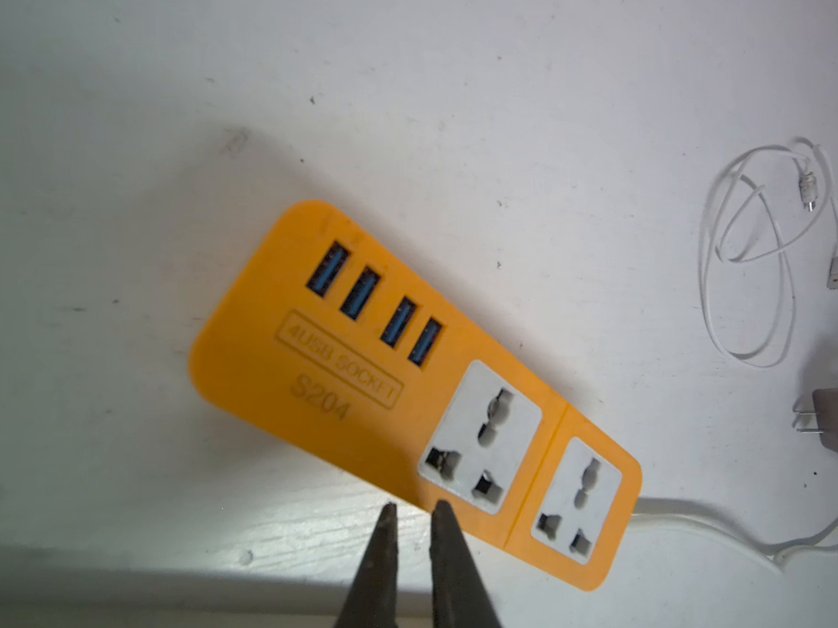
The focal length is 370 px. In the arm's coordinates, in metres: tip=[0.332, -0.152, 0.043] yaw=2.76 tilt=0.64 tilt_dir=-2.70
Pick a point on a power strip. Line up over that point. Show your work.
Power strip: pixel (411, 397)
Where the gripper would land: (409, 507)
Gap right in the picture ~ 0.001 m
Gap up in the picture ~ 0.029 m
Picture right, in the arm's axes = (cos(yaw), sin(yaw)) = (cos(2.76), sin(2.76)) = (-0.928, 0.372)
Picture up, in the arm's axes = (-sin(yaw), cos(yaw)) = (-0.372, -0.928)
Move = gap right * picture right + gap up * picture up = 0.001 * (-0.928, 0.372) + 0.029 * (-0.372, -0.928) = (-0.012, -0.027) m
New position = tip + move = (0.332, -0.152) + (-0.012, -0.027) = (0.320, -0.179) m
Distance to move = sqrt((-0.012)**2 + (-0.027)**2) = 0.030 m
Lined up before moving (within 0.02 m)? 0.030 >= 0.02, so no
